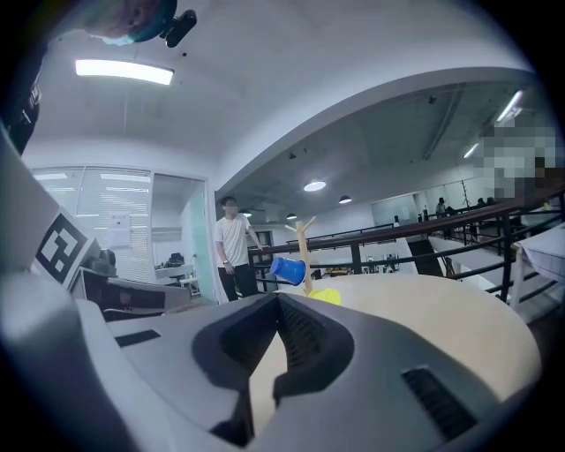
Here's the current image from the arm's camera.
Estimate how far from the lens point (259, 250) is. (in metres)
1.624 metres
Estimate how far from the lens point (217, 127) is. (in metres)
2.113 metres
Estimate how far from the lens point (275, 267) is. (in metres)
0.326 metres
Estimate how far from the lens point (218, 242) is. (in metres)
1.658 metres
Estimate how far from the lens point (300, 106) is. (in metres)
1.120 metres
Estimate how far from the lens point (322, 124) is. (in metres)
1.121 metres
